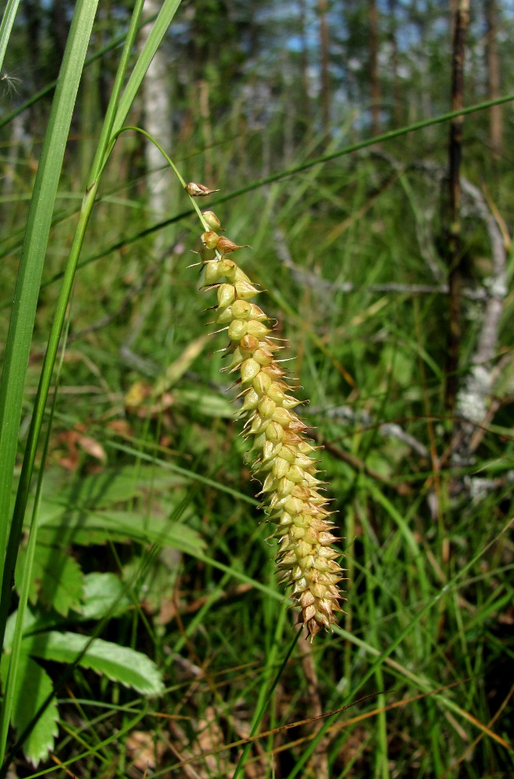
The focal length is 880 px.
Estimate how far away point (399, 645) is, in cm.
27.7
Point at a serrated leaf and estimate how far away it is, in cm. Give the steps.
Position in the image: (99, 658)
Edge pixels: (27, 636), (161, 678)
Span in the image = √((161 − 27)² + (678 − 636)²) = 140 px
Actual span ≈ 3.8 cm
Distance from the camera = focal length × actual span ÷ span in the image = 880 × 3.8 ÷ 140 = 23.9 cm
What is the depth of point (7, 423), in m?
0.16
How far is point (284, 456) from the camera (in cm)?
16.2
